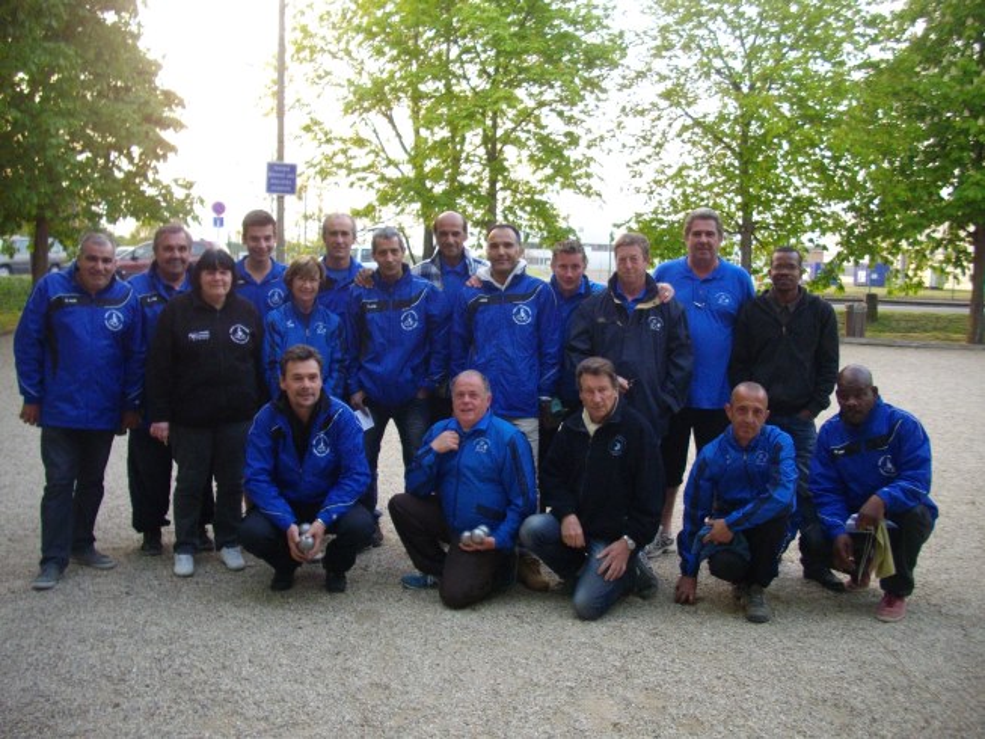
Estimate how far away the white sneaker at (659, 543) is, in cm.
571.7
